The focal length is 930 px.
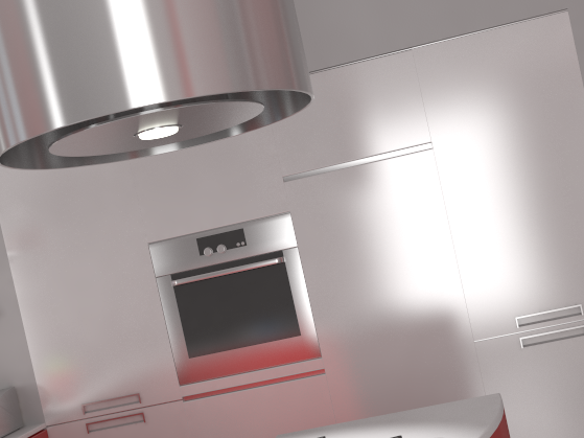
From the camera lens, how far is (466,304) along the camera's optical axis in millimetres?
3612

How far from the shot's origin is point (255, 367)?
3.72 metres

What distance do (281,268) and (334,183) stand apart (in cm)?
40

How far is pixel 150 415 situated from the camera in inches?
148

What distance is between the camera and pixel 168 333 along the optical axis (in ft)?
12.4

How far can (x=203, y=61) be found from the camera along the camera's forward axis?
1598 millimetres

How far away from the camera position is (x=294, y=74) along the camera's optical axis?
1.74 meters

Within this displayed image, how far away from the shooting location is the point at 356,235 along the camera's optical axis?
367 cm

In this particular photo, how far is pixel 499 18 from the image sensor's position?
360 cm

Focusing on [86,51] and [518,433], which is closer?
[86,51]

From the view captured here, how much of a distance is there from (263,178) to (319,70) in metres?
0.47

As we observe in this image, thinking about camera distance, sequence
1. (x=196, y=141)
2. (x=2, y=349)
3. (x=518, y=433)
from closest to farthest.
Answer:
(x=196, y=141) < (x=518, y=433) < (x=2, y=349)

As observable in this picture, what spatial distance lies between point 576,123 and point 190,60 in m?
2.34

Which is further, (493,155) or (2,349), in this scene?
(2,349)

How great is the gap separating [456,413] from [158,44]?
122cm

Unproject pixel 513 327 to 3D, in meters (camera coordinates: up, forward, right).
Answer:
(-0.42, 3.59, 0.86)

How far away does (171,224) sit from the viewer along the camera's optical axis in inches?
148

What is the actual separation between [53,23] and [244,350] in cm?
232

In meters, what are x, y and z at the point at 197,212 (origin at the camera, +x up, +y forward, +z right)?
(0.02, 3.75, -0.38)

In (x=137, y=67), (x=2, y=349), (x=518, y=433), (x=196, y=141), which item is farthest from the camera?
(x=2, y=349)

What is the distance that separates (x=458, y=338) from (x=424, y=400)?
282 millimetres

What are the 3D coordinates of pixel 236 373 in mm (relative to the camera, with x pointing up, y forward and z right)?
(-628, 3730, -225)
